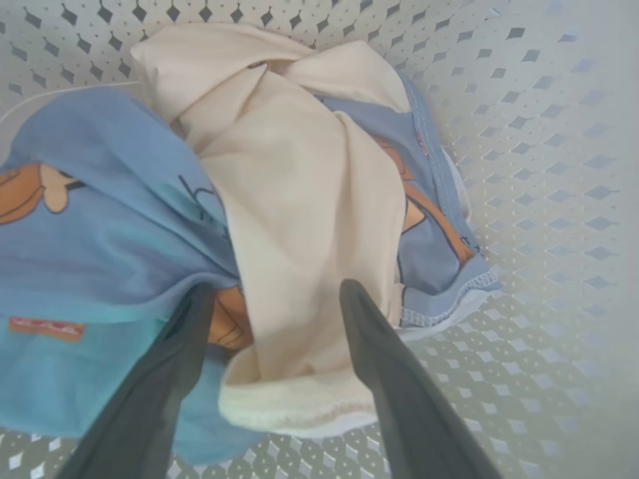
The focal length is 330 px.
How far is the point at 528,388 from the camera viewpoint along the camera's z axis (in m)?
0.152

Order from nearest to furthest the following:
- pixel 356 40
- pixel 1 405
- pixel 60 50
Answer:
pixel 1 405 < pixel 60 50 < pixel 356 40

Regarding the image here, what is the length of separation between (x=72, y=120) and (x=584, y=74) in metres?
0.171

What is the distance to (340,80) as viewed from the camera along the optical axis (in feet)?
0.416

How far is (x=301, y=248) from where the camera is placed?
0.091 metres

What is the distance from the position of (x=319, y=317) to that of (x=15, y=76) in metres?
0.128

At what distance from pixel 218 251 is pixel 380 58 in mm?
108

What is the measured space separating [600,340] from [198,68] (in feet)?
0.593

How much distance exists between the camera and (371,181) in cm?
11.2

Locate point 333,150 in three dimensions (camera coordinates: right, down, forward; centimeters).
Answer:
(0.4, -2.9, 10.7)

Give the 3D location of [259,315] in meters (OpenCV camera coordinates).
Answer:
(-0.016, 0.020, 0.084)

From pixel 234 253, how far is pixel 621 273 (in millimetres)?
142

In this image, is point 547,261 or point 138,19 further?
point 547,261

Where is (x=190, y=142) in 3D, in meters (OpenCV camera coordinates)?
(-0.041, -0.031, 0.099)

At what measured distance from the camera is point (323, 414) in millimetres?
83

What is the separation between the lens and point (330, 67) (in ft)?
0.410

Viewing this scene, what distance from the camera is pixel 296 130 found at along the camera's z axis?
0.103 meters

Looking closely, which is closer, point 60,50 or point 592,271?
point 60,50

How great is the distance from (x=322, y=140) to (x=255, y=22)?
0.172 feet

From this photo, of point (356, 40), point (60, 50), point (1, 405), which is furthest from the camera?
point (356, 40)

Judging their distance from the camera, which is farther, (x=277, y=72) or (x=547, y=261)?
(x=547, y=261)

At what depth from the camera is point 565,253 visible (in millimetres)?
146

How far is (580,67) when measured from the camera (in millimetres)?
123
